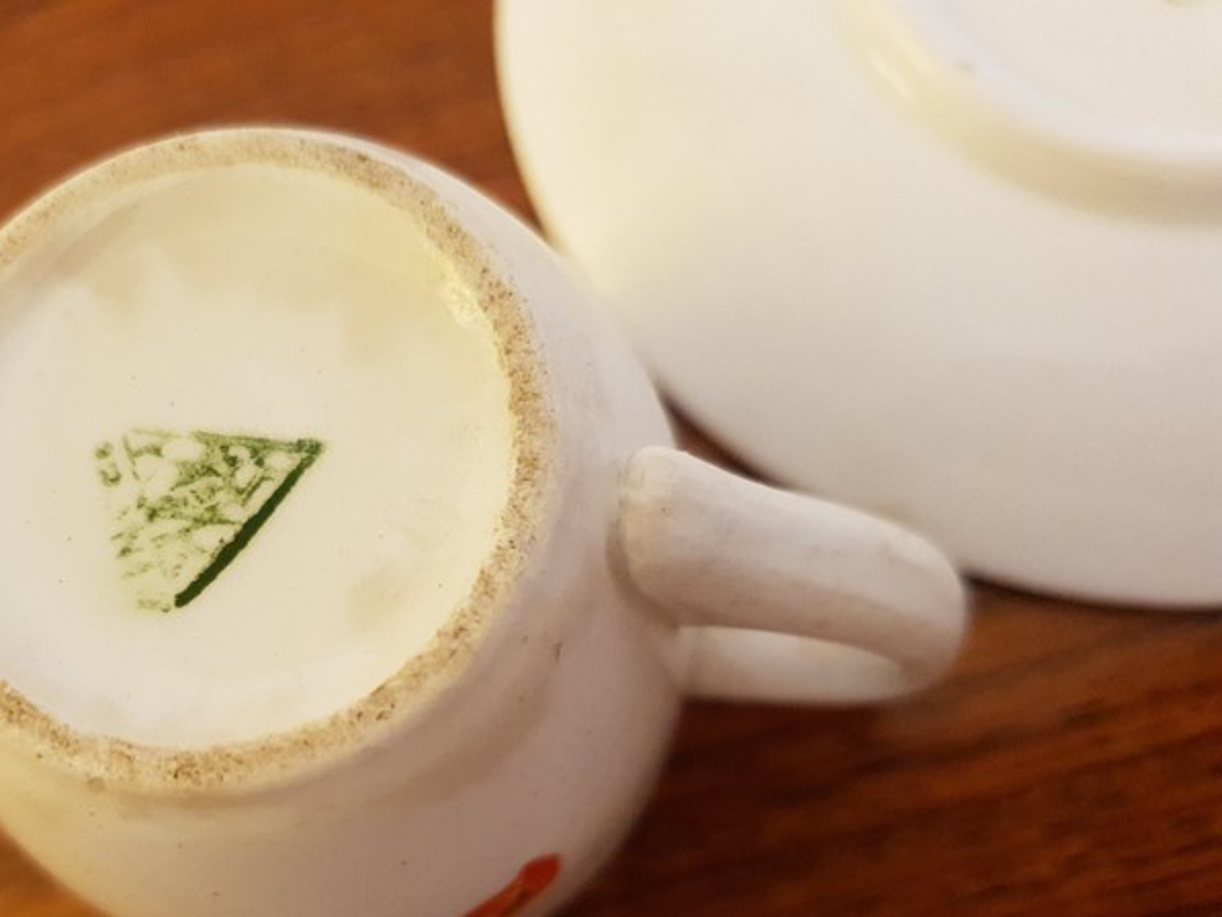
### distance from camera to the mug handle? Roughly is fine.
About 17 centimeters.

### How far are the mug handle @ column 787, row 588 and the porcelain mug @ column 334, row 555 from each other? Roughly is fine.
About 3 centimeters.

